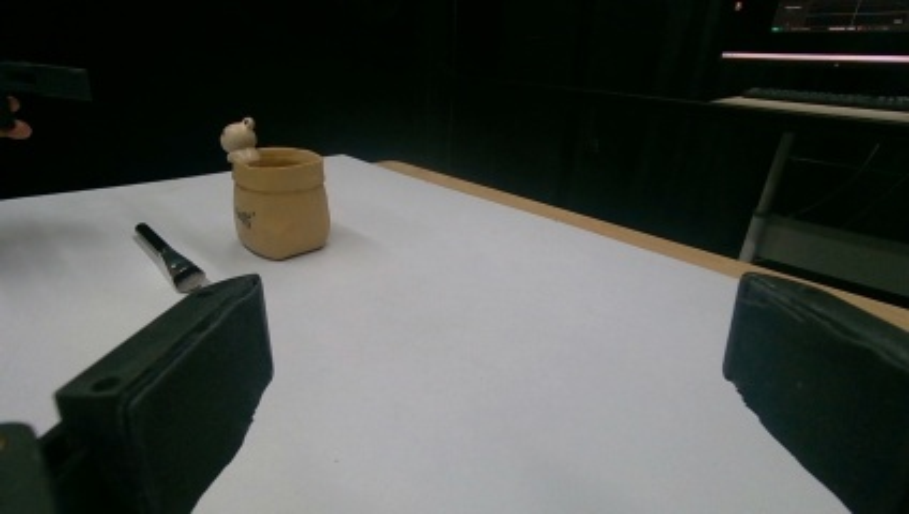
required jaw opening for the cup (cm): 7
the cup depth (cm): 37
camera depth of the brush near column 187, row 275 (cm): 33
